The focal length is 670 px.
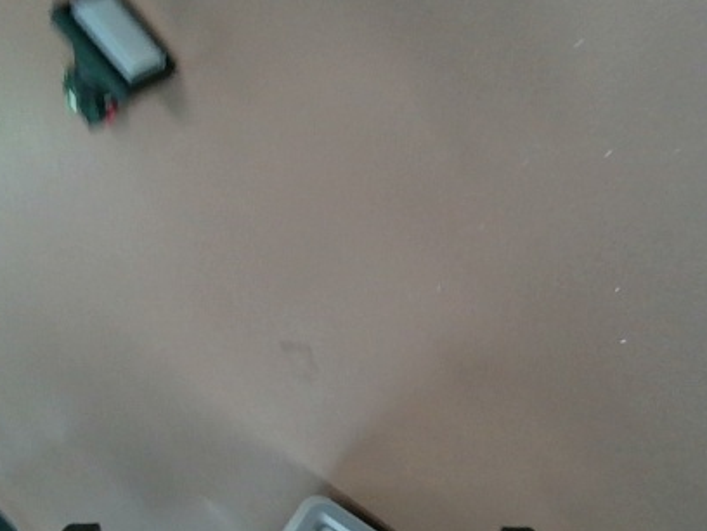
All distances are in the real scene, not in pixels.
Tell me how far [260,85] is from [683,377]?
8.95 inches

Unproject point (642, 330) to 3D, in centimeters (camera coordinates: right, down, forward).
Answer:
(12.3, 2.8, 28.7)

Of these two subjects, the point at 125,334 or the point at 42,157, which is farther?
the point at 125,334

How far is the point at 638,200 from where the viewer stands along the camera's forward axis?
0.26 m

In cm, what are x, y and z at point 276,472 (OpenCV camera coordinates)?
(-5.2, 14.0, 44.4)

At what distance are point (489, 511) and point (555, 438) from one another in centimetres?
7.3

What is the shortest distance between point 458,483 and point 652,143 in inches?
8.50

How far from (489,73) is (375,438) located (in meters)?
0.22

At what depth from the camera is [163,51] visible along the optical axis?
1.061ft

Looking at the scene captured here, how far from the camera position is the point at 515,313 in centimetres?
30.9

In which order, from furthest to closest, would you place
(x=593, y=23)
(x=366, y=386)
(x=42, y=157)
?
(x=42, y=157)
(x=366, y=386)
(x=593, y=23)

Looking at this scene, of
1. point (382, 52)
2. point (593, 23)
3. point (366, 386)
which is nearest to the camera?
point (593, 23)

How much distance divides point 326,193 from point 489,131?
85 mm

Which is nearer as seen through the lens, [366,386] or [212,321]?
[366,386]

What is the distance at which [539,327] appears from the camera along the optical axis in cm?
30.7

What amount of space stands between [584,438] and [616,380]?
0.129 ft

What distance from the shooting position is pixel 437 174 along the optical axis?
29.4 cm

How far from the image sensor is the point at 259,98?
314 millimetres

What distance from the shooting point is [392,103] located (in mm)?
288

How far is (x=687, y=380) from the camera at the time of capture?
11.37 inches

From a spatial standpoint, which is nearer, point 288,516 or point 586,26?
point 586,26

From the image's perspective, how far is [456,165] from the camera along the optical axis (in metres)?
0.29

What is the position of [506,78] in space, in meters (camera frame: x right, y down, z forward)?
(0.059, -0.071, 0.263)
